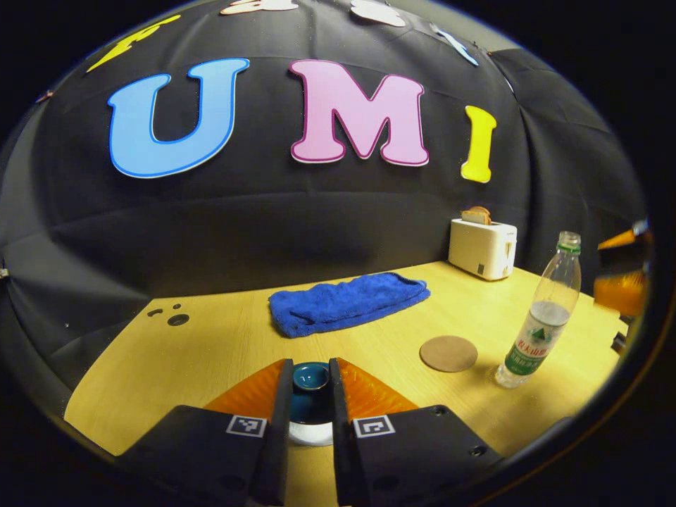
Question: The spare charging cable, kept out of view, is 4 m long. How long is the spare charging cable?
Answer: 4 m

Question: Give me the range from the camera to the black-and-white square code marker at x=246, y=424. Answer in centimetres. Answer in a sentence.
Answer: Measured from the camera, the black-and-white square code marker at x=246, y=424 is 5.6 centimeters away.

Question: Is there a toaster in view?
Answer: Yes, there is a white toaster on the table.

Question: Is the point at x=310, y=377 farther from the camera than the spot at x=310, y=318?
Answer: No

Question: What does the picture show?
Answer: A fisheye view of a gripper over a wooden table with a blue towel, a bottle, a round coaster and a toaster, in front of a black cloth backdrop with colourful letters.

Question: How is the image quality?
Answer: Mostly sharp, with fisheye distortion and dark corners

